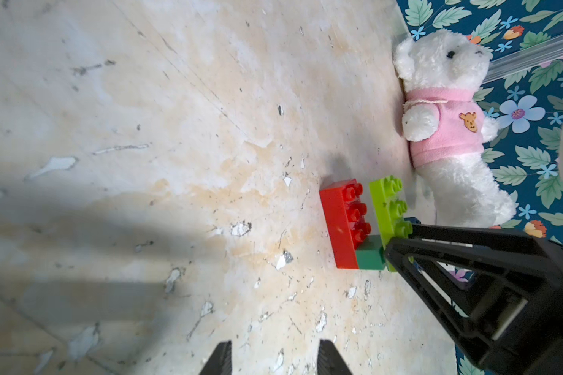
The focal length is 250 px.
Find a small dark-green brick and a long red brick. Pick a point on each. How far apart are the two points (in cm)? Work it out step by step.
Small dark-green brick: pixel (370, 256), depth: about 19.1 cm
Long red brick: pixel (344, 223), depth: about 19.7 cm
Gap across the image: about 2.8 cm
Depth gap = 19.7 - 19.1 = 0.6 cm
Total distance = sqrt(gap across the image^2 + depth gap^2) = sqrt(2.8^2 + 0.6^2) = 2.9 cm
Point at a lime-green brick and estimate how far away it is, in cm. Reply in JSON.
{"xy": [386, 200], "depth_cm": 17.1}
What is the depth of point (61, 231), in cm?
8.4
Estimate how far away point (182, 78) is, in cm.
12.3
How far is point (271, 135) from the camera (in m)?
0.169
